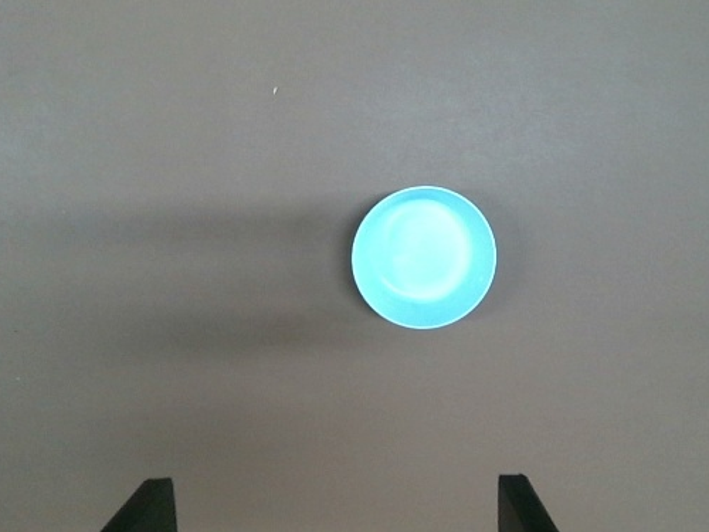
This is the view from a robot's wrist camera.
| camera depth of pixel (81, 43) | 18.9 in |
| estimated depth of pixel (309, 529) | 21.6 in |
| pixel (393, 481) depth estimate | 21.1 in |
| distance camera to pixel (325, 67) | 18.6 in |
